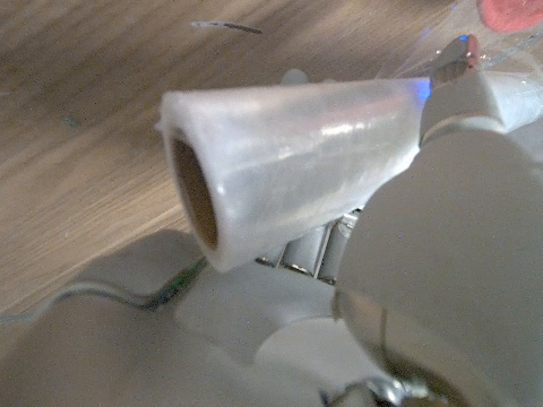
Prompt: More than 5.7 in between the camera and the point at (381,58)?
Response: Yes.

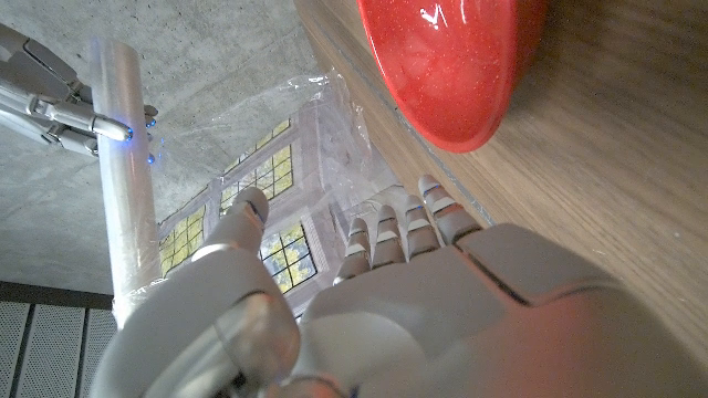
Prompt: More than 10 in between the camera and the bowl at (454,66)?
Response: No.

